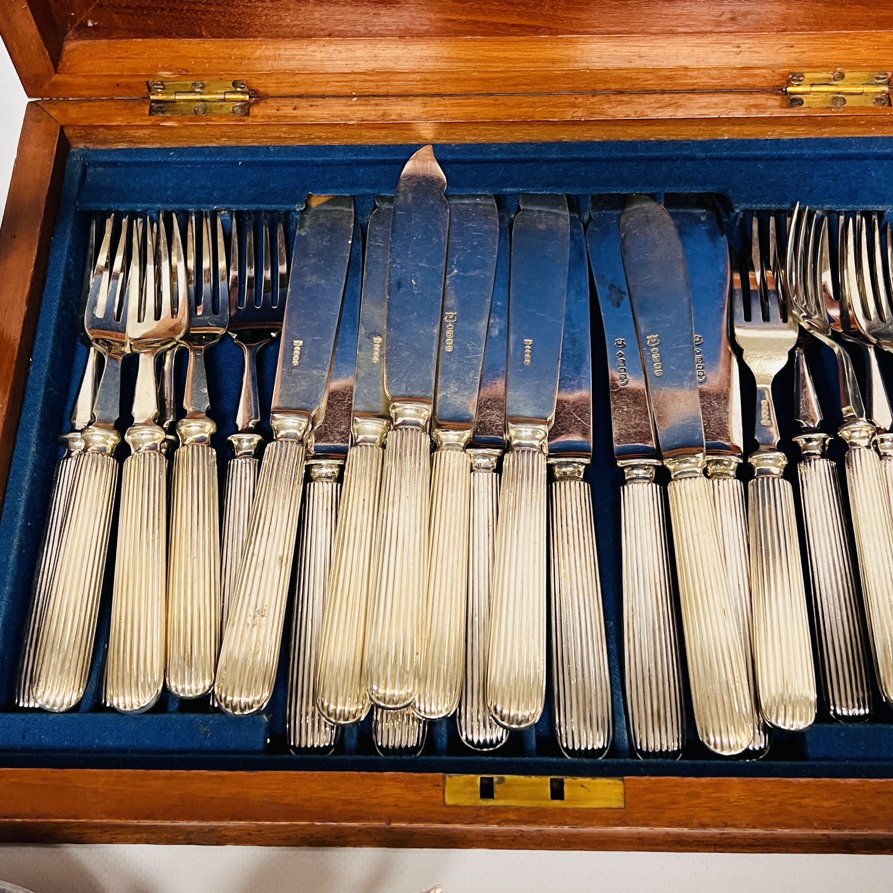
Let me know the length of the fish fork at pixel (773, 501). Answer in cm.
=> 17.5 centimeters
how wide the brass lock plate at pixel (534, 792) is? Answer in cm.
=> 0.9 centimeters
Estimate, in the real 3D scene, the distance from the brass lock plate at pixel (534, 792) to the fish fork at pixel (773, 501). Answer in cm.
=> 13.0 centimeters
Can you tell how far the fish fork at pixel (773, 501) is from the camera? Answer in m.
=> 0.388 meters
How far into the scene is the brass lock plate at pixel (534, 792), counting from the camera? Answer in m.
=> 0.344 meters
